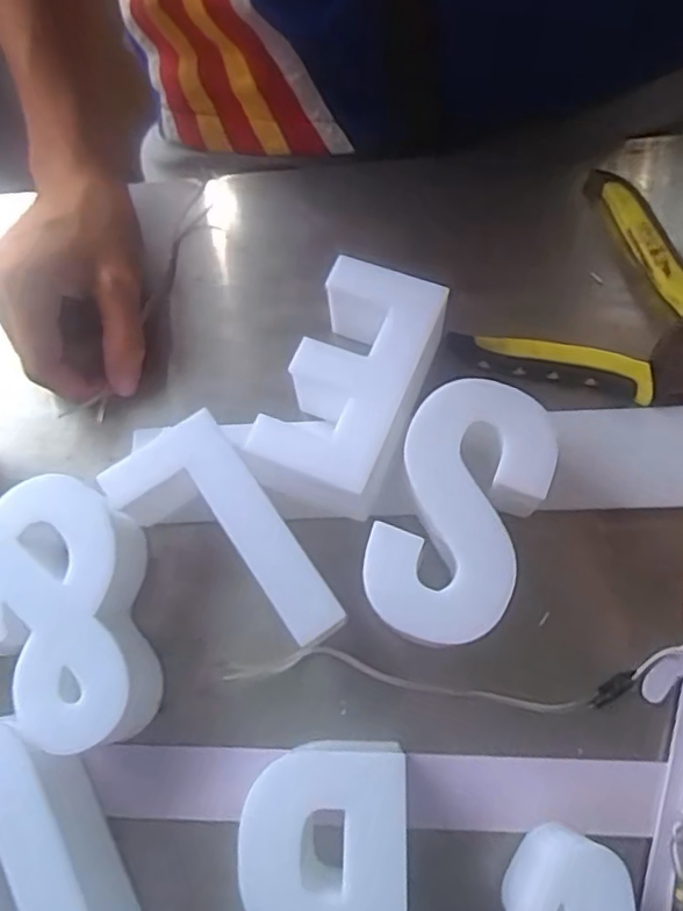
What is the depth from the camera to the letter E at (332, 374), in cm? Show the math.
Opposite edges: (390, 271), (298, 503)
Real span across the line of sight ≈ 11.7 cm
Apparent span = √((390 - 298)² + (503 - 271)²) = 250 px
Focal length ≈ 680 px
Distance from the camera = focal length · real span / apparent span = 680 · 11.7 / 250 = 31.8 cm
